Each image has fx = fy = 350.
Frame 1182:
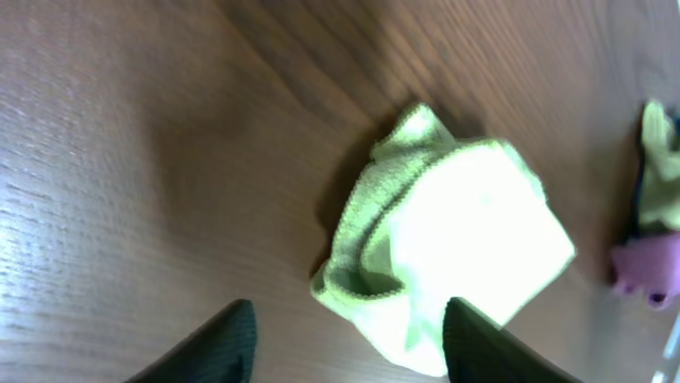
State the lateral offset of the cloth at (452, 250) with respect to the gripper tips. Right: 6.1 centimeters
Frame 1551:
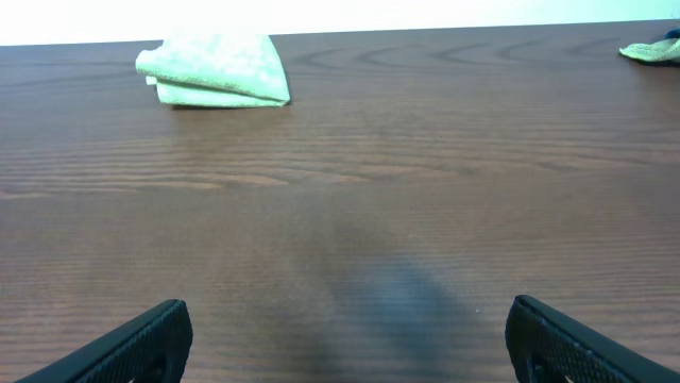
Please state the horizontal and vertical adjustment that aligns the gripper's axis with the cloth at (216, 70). Left: 13.7 centimeters, then up: 2.6 centimeters
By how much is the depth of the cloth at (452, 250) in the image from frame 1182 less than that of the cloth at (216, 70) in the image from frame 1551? 18.4 centimeters
